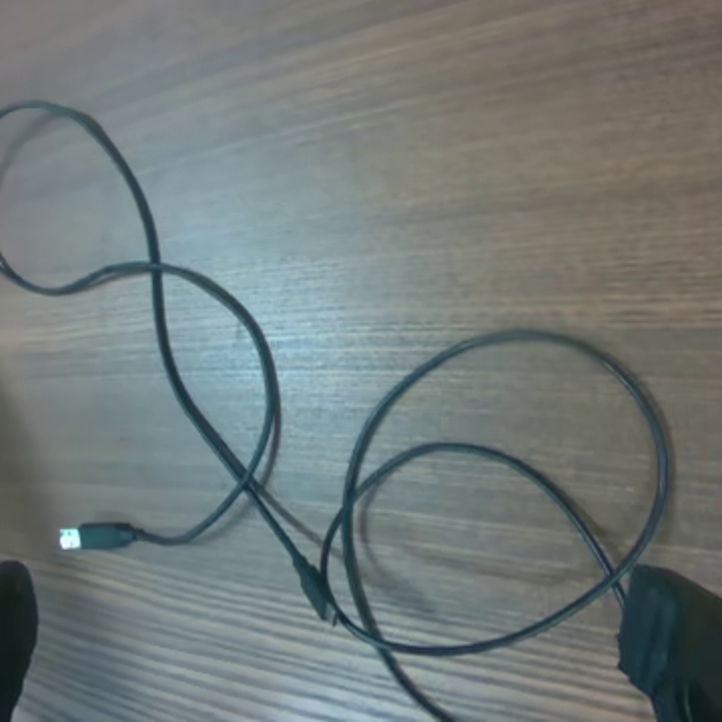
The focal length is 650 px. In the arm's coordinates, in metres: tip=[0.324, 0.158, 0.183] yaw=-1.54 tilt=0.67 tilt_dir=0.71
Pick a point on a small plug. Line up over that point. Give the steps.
Small plug: at (107, 534)
Spot straight below the gripper: (547, 478)
Error right in the picture ≈ -0.246 m
Error up in the picture ≈ -0.045 m
Picture right, in the arm's axes = (cos(yaw), sin(yaw)) = (cos(-1.54), sin(-1.54)) = (0.031, -1.000)
Picture up, in the arm's axes = (-sin(yaw), cos(yaw)) = (1.000, 0.031)
Move = error right × picture right + error up × picture up = -0.246 × (0.031, -1.000) + (-0.045) × (1.000, 0.031) = (-0.053, 0.245) m
Goal = tip + move = (0.324, 0.158) + (-0.053, 0.245) = (0.271, 0.403) m
Length of the move = √((-0.053)² + 0.245²) = 0.251 m
Lined up before the move (within 0.02 m)? 0.251 ≥ 0.02, so no
